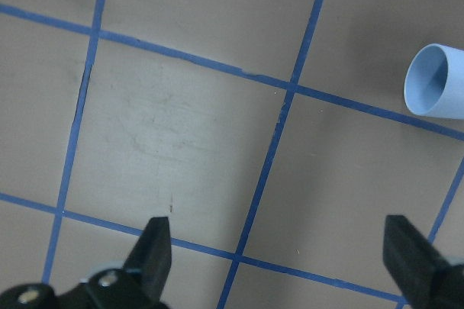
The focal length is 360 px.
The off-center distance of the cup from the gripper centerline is 205 millimeters to the right.
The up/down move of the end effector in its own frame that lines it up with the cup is 62 millimeters up.
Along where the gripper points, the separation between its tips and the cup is 279 millimeters.
